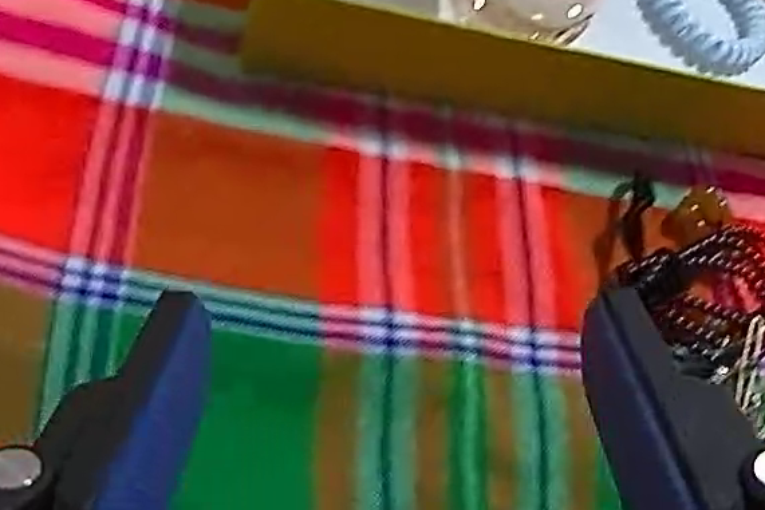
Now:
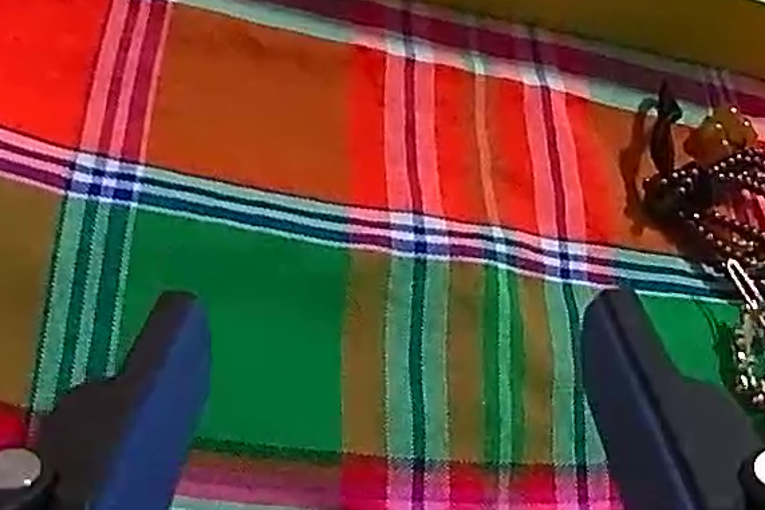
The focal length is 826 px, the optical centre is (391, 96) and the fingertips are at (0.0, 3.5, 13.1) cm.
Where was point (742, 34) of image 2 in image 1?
[719, 116]
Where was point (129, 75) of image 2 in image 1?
[115, 181]
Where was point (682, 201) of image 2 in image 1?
[652, 287]
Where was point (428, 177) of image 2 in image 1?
[399, 274]
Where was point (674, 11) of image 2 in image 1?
[648, 99]
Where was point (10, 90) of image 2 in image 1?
[2, 196]
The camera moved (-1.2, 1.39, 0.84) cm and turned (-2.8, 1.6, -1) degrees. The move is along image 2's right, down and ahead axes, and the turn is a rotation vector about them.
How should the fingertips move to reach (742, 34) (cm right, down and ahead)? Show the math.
In image 1: (719, 116)
Lens distortion: too large to triangulate
Depth by eye ≈ 22.3 cm
Right of the camera ≈ 10.2 cm
Down from the camera ≈ -1.8 cm
Offset = (right, down, depth) - fingertips = (10.2, -1.8, 22.3) - (0.0, 3.5, 13.1) = (10.2, -5.3, 9.2) cm
Would closing now pinch that exact spot? no
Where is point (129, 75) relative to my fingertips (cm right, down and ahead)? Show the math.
In image 1: (115, 181)
Lens distortion: too large to triangulate
Depth by eye ≈ 17.0 cm
Right of the camera ≈ -5.6 cm
Down from the camera ≈ -0.4 cm
Offset = (right, down, depth) - fingertips = (-5.6, -0.4, 17.0) - (0.0, 3.5, 13.1) = (-5.6, -3.9, 3.9) cm
Would closing now pinch that exact spot? no
